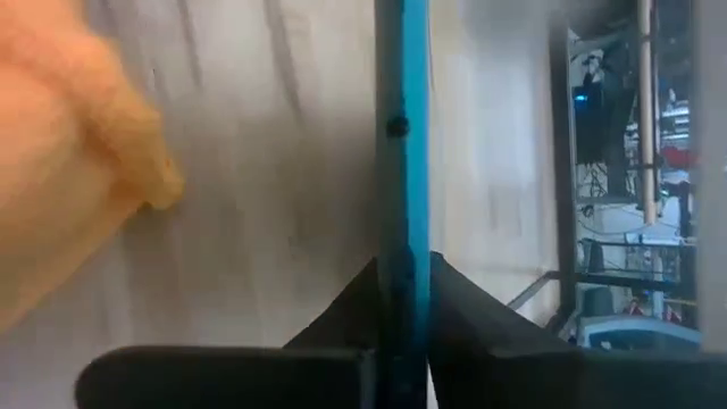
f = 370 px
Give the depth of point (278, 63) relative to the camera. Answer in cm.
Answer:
approximately 14.7 centimeters
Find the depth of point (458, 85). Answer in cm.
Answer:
approximately 25.3 centimeters
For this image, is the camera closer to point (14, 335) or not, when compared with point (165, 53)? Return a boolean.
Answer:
true
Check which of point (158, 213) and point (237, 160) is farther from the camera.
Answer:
point (237, 160)
